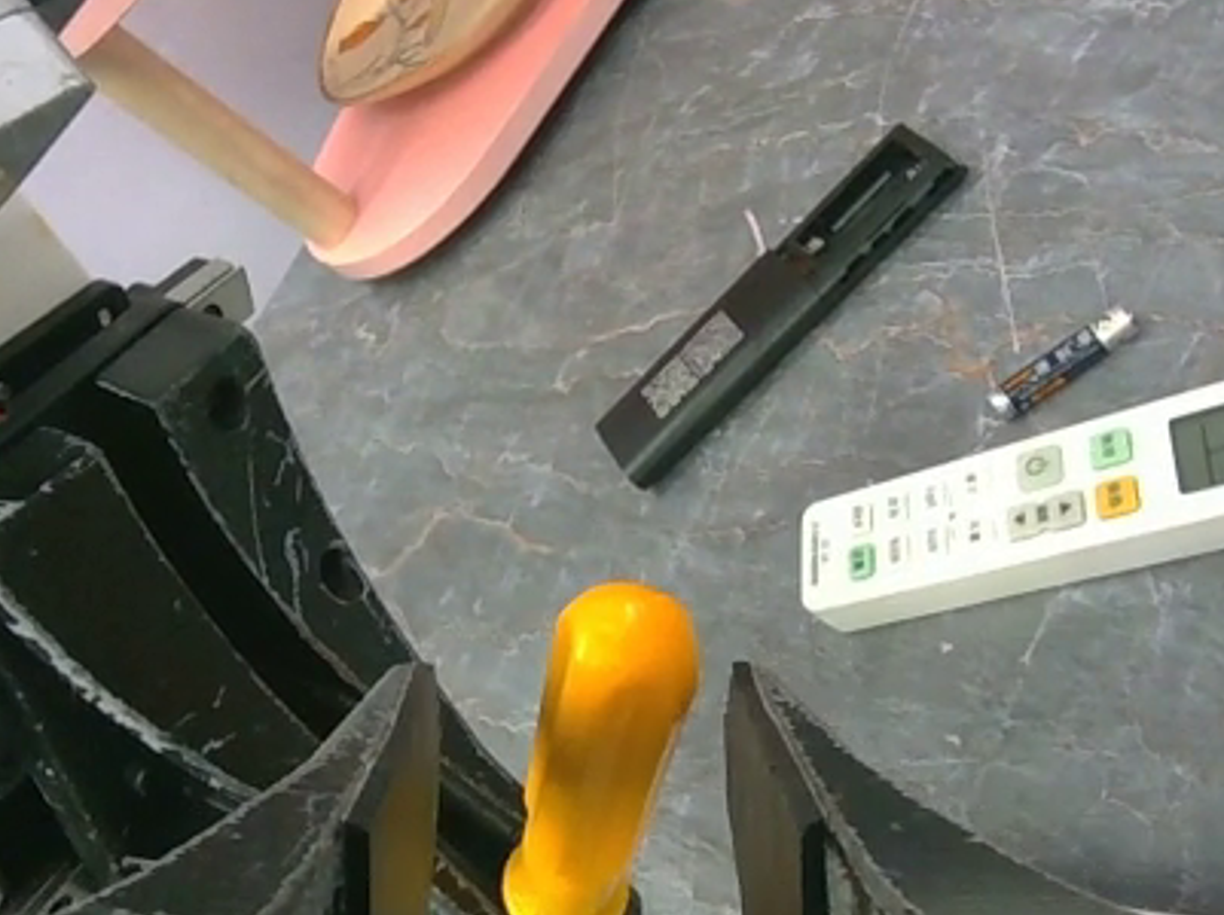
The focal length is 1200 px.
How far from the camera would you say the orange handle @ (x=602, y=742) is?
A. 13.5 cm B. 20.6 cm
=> A
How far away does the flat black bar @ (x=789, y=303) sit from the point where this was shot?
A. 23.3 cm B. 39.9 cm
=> B
